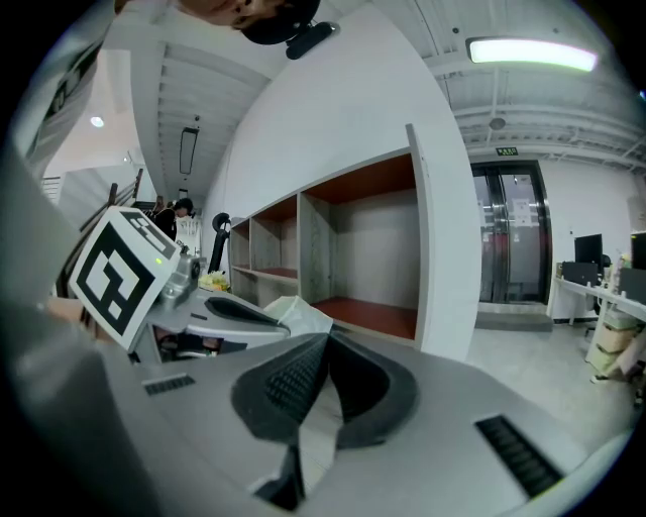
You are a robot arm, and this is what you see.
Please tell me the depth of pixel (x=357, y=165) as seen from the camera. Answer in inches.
~8.9 inches
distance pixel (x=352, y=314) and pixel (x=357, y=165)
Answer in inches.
~10.7 inches
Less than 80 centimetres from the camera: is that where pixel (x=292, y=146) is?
yes
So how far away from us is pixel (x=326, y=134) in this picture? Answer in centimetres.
~44.4 centimetres
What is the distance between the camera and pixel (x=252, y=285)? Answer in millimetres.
~837 millimetres
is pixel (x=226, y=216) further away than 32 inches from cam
yes
